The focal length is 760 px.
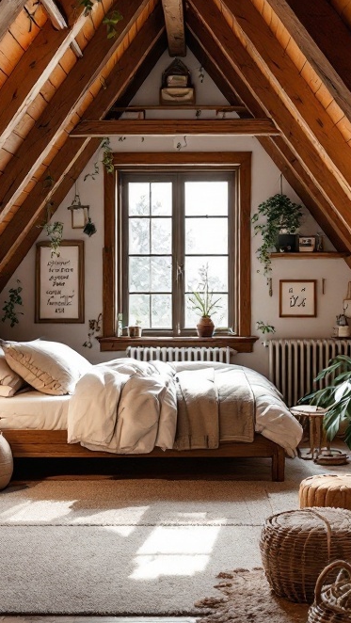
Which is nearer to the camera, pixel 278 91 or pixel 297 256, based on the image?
pixel 278 91

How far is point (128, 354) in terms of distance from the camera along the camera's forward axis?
6909 millimetres

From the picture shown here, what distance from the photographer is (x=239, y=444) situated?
5.07 m

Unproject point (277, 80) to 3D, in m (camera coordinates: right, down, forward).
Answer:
(0.59, -1.34, 4.42)

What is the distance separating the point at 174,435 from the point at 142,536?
109cm

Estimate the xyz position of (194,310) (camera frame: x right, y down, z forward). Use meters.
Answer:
(0.18, -0.01, 7.20)

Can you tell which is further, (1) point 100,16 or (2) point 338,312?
(2) point 338,312

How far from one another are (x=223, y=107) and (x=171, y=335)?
2.13 metres

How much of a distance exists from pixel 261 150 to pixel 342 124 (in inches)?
110

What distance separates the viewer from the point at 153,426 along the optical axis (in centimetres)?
503

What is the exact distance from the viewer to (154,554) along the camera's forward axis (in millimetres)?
3751

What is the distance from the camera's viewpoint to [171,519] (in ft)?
14.2

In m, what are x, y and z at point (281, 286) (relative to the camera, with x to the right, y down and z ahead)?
(0.97, -0.23, 7.02)

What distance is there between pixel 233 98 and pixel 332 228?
1.47m

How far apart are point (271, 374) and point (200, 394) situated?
1.88 meters

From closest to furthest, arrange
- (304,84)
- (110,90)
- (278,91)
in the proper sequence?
(304,84), (278,91), (110,90)

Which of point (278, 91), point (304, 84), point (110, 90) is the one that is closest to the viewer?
point (304, 84)

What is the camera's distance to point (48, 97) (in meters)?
4.95

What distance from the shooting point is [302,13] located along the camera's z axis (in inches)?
123

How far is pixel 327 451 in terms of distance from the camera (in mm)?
5917

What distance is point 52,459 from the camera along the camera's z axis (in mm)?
5909

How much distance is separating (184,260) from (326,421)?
2.24 m
